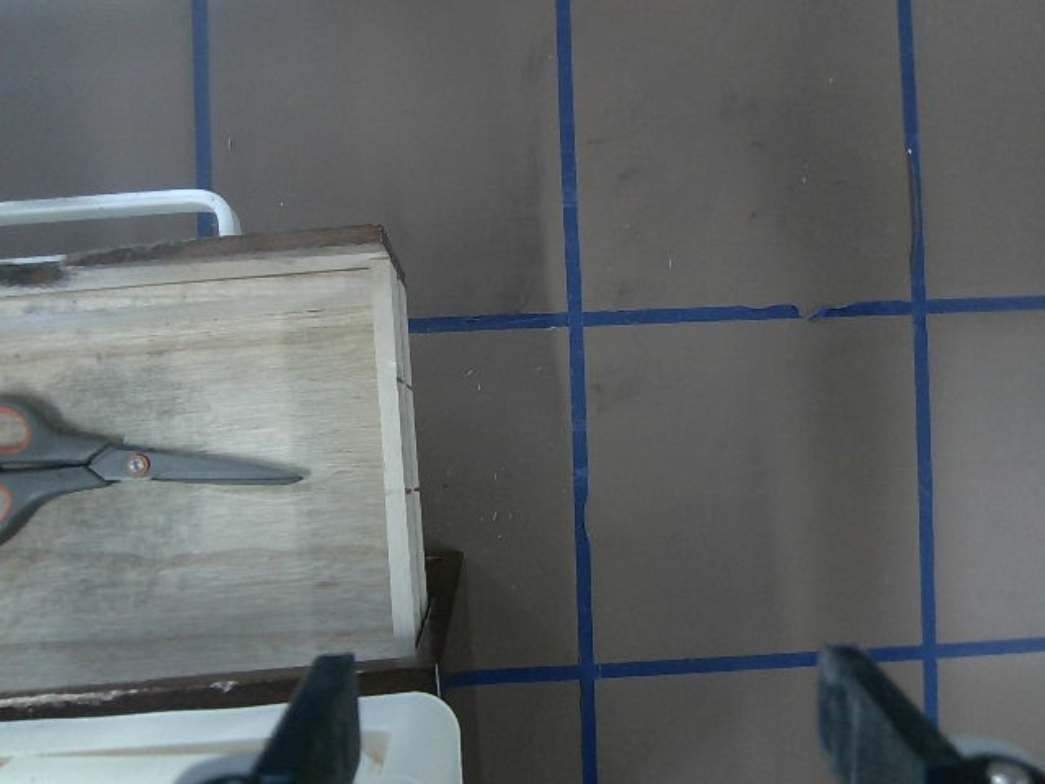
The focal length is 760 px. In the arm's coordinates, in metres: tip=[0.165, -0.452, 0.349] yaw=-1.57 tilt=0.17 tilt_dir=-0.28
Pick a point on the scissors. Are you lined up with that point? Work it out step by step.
Scissors: at (49, 461)
Going straight down, the gripper lands at: (524, 513)
Error right in the image ~ -0.237 m
Error up in the image ~ 0.042 m
Image right, in the arm's axes = (cos(yaw), sin(yaw)) = (cos(-1.57), sin(-1.57)) = (0.001, -1.000)
Image up, in the arm's axes = (-sin(yaw), cos(yaw)) = (1.000, 0.001)
Move = error right * image right + error up * image up = -0.237 * (0.001, -1.000) + 0.042 * (1.000, 0.001) = (0.042, 0.237) m
New position = tip + move = (0.165, -0.452) + (0.042, 0.237) = (0.207, -0.215) m
Distance to move = sqrt(0.042**2 + 0.237**2) = 0.241 m
Lined up (within 0.02 m)? 0.241 >= 0.02, so no
